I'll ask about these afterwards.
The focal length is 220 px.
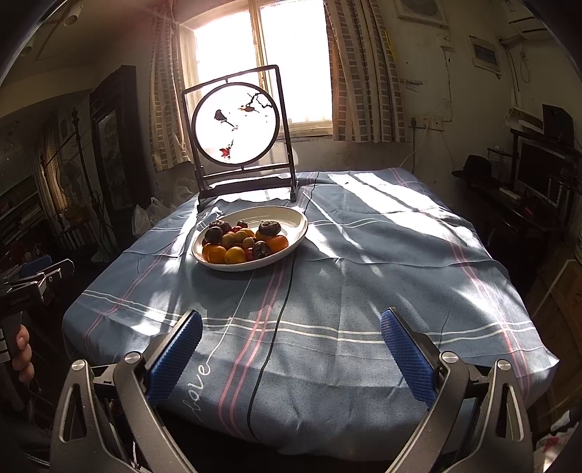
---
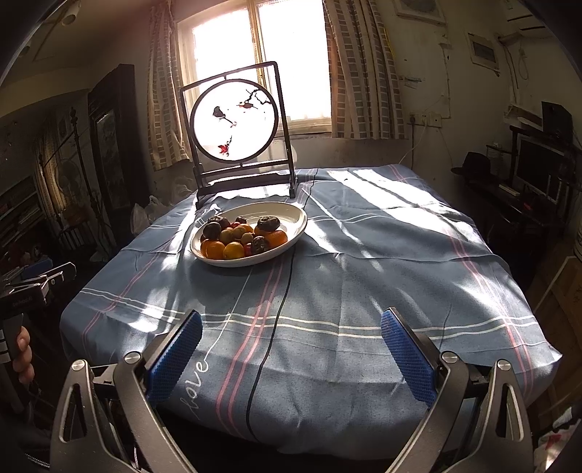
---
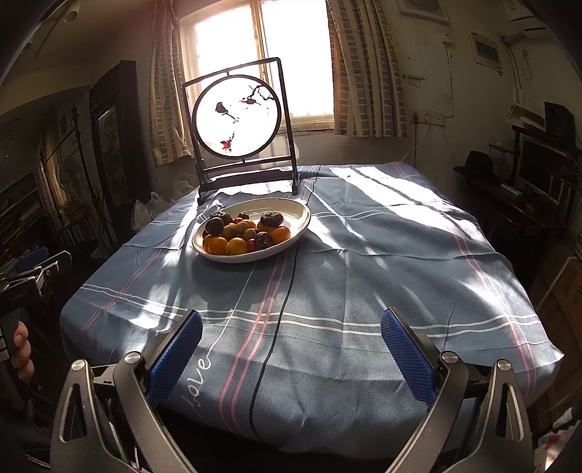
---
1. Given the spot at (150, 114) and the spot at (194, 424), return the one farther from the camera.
spot at (150, 114)
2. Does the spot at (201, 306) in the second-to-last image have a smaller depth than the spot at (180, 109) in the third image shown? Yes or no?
Yes.
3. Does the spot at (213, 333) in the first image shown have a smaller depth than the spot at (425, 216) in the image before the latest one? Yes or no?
Yes.
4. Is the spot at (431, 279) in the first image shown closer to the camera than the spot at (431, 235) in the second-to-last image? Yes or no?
Yes.
